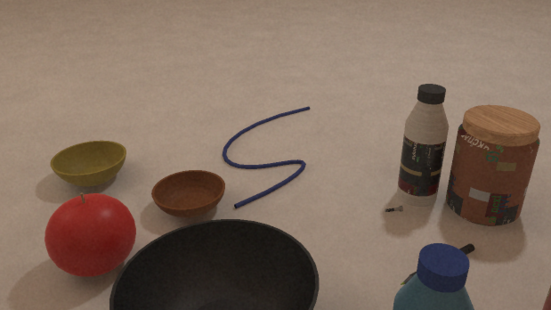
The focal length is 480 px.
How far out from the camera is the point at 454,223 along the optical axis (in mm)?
542

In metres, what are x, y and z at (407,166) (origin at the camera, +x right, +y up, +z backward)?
(0.156, -0.013, -0.557)

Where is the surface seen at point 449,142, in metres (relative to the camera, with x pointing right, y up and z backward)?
(0.265, 0.018, -0.714)

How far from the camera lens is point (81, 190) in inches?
24.47

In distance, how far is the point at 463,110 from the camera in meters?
0.820

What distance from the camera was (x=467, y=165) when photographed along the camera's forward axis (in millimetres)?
514

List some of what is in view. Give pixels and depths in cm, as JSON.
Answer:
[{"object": "bottle", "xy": [423, 148], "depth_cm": 53.4}, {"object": "bowl", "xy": [214, 297], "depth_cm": 44.8}]

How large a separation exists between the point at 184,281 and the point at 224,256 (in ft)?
0.141

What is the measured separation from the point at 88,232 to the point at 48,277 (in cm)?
8.4

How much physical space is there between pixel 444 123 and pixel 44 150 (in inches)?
21.98

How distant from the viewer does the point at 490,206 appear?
51.6 cm

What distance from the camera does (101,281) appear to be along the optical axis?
0.477 metres

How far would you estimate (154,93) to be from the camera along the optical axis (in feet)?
2.965

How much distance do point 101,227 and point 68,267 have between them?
4.8 cm

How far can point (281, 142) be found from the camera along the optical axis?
28.59 inches
